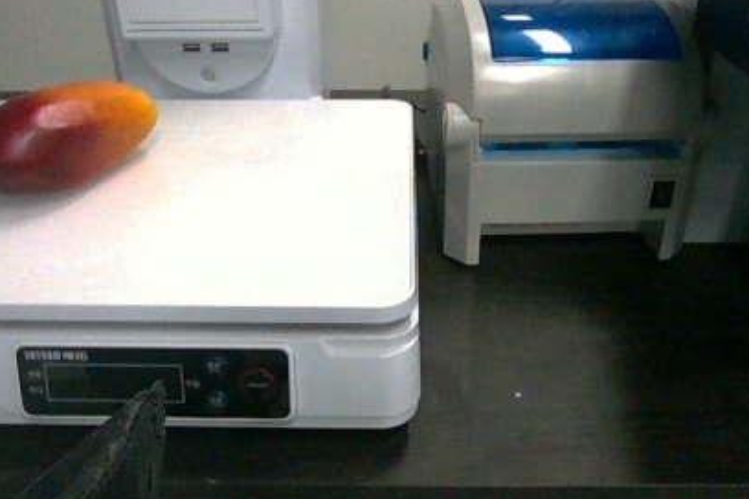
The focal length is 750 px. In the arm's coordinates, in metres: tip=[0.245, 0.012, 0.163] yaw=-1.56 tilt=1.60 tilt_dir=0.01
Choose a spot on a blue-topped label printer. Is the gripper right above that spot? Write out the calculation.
Blue-topped label printer: pixel (570, 118)
Spot straight below the gripper: below the image
Offset right in the image ≈ 0.102 m
Offset up in the image ≈ 0.387 m
Image right, in the arm's axes = (cos(yaw), sin(yaw)) = (cos(-1.56), sin(-1.56)) = (0.011, -1.000)
Image up, in the arm's axes = (-sin(yaw), cos(yaw)) = (1.000, 0.011)
Move = offset right × image right + offset up × image up = 0.102 × (0.011, -1.000) + 0.387 × (1.000, 0.011) = (0.388, -0.098) m
New position = tip + move = (0.245, 0.012) + (0.388, -0.098) = (0.633, -0.086) m
Length of the move = √(0.388² + (-0.098)²) = 0.400 m
Lined up (within 0.02 m)? 0.400 ≥ 0.02, so no
